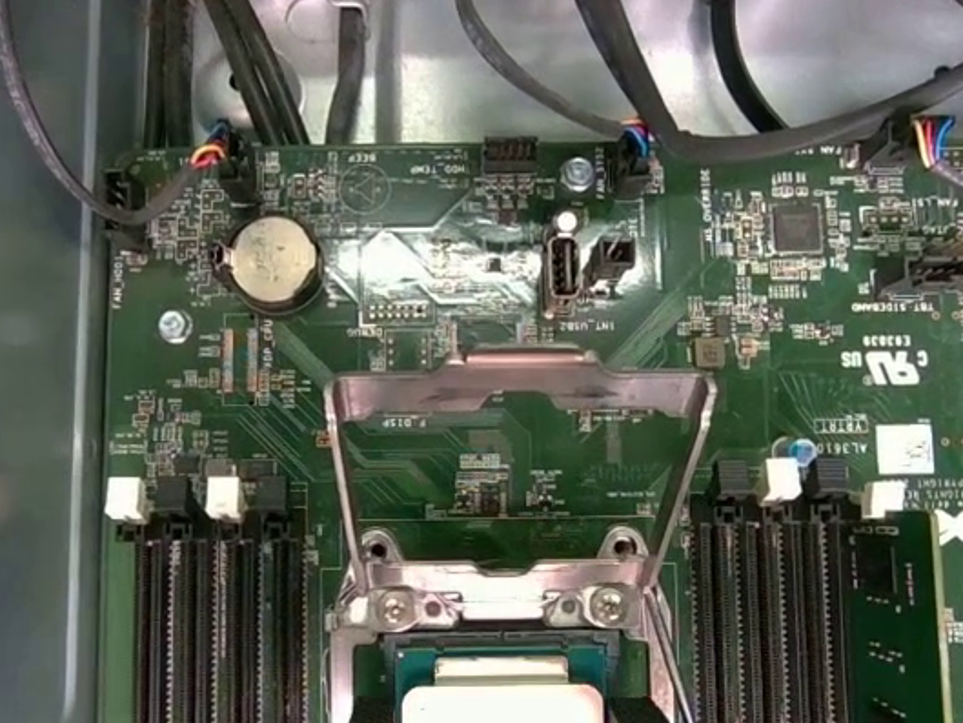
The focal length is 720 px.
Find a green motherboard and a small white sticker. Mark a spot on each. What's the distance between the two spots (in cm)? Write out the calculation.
Green motherboard: pixel (756, 279), depth ≈ 16.9 cm
Small white sticker: pixel (902, 443), depth ≈ 16.5 cm
Gap in the image plane ≈ 5.0 cm
Depth gap = 16.9 − 16.5 = 0.4 cm
Total distance = √(gap in the image plane² + depth gap²) = √(5.0² + 0.4²) = 5.0 cm
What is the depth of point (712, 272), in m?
0.169
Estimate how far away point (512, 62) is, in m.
0.130
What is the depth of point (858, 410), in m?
0.166
